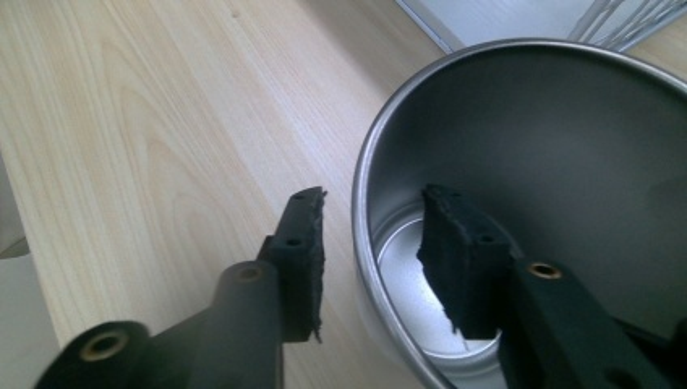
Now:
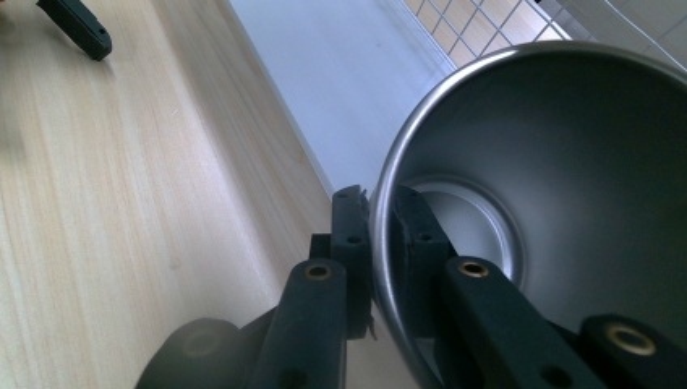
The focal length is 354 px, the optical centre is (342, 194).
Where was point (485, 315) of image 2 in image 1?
on the gripper
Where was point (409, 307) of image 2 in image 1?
on the gripper
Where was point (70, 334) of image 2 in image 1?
[173, 61]
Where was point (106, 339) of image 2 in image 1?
[197, 62]
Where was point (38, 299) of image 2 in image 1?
[147, 45]
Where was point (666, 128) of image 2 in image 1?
out of view
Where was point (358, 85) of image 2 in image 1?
out of view
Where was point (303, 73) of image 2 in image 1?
out of view
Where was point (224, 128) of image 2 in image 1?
out of view
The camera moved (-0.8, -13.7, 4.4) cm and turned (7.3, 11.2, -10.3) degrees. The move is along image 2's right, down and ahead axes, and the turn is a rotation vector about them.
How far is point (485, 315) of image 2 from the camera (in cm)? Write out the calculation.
Match in image 1: it moves with the camera, so can't triangulate
Estimated depth ≈ 5.8 cm
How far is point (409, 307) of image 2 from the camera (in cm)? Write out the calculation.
Match in image 1: it moves with the camera, so can't triangulate
Estimated depth ≈ 8.2 cm
